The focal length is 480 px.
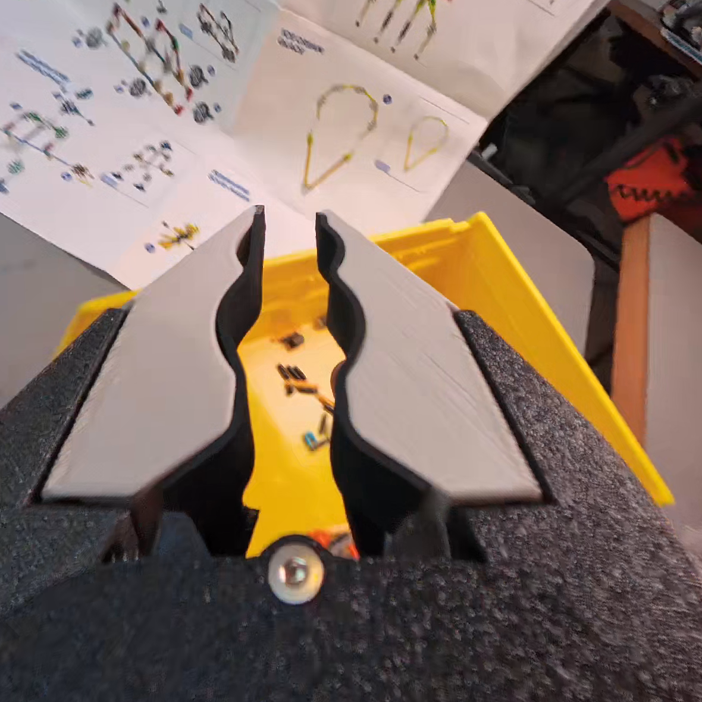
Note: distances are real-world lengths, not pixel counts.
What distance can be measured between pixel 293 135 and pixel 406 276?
330mm

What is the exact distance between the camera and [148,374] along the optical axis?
0.264ft

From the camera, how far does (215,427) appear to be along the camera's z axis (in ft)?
0.243

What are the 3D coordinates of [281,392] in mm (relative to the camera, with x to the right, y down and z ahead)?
(-51, 25, 339)

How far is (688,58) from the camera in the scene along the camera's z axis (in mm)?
1273

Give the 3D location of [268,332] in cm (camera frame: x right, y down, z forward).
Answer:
(-6.2, -1.6, 34.4)

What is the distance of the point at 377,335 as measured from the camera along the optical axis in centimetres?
9.3

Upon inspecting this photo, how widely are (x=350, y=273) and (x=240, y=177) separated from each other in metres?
0.327

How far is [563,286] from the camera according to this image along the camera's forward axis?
538 millimetres

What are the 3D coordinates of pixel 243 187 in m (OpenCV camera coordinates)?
(-0.094, -0.143, 0.386)

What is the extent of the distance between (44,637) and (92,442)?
0.026 meters

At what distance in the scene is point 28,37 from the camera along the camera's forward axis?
334mm

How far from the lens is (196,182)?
36.6cm

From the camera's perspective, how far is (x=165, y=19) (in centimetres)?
33.9

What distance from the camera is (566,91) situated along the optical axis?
221.8cm
